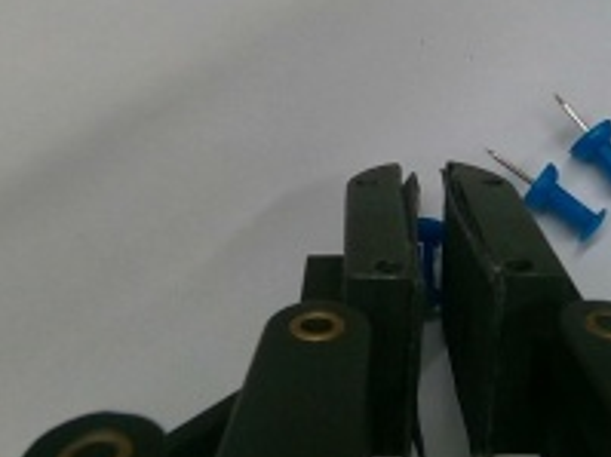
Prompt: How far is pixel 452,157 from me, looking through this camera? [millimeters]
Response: 117 millimeters

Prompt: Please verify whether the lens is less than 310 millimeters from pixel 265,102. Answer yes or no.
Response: yes

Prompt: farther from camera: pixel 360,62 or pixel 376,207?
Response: pixel 360,62

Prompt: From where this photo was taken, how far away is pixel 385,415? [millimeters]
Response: 75 millimeters

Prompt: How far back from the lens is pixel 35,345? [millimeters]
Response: 109 millimeters

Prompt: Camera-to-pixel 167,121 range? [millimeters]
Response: 125 millimeters

